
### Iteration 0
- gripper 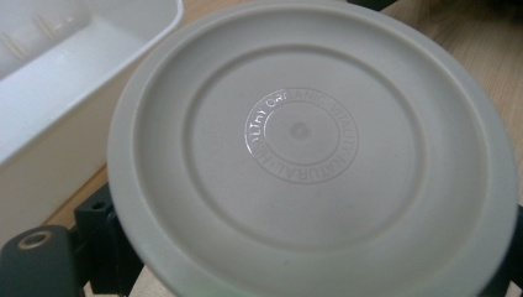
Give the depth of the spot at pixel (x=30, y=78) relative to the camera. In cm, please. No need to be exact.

The range from the camera to the spot at pixel (x=30, y=78) is 18 cm.

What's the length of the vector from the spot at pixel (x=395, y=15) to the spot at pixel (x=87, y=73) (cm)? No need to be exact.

The straight-line distance between the spot at pixel (x=395, y=15) and the spot at pixel (x=87, y=73) is 23 cm.


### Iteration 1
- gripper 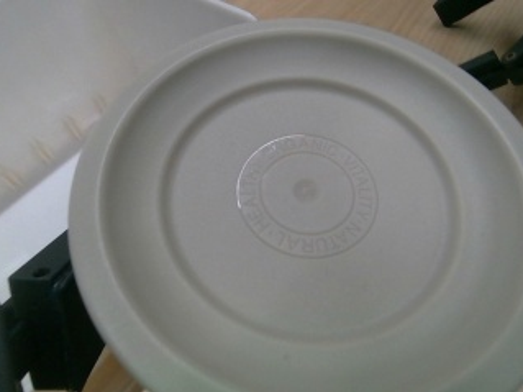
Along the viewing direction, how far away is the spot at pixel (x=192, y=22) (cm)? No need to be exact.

The distance between the camera and the spot at pixel (x=192, y=22) comes out to 18 cm.

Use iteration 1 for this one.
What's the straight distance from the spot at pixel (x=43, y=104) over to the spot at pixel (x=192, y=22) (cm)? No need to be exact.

Taking depth into account, the spot at pixel (x=43, y=104) and the spot at pixel (x=192, y=22) are 11 cm apart.

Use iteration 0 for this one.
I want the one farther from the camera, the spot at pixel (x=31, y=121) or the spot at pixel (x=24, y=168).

Between the spot at pixel (x=31, y=121) and the spot at pixel (x=24, y=168), the object deeper in the scene is the spot at pixel (x=31, y=121).

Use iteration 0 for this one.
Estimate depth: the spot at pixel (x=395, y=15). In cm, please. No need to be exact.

Relative to the camera, the spot at pixel (x=395, y=15) sits at a depth of 21 cm.

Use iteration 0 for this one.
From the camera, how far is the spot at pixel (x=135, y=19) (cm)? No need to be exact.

The camera is separated from the spot at pixel (x=135, y=19) by 18 cm.

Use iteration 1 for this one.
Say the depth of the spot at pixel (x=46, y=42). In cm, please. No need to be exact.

The spot at pixel (x=46, y=42) has a depth from the camera of 20 cm.

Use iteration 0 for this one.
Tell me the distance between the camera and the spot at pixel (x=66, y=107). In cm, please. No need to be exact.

The spot at pixel (x=66, y=107) has a depth from the camera of 10 cm.

